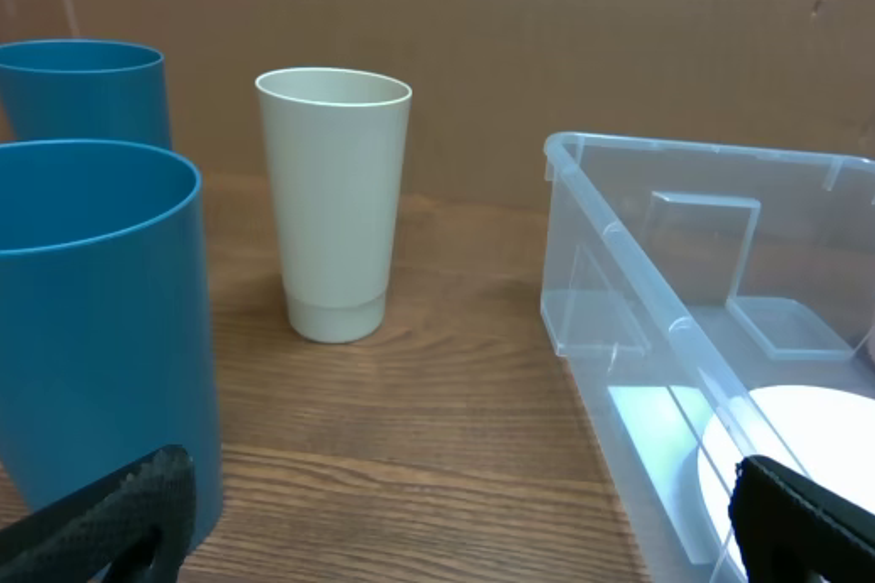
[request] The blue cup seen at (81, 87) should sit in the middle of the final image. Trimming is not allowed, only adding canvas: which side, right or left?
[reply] Left
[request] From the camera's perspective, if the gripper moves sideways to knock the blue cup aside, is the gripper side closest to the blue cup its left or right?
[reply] Left
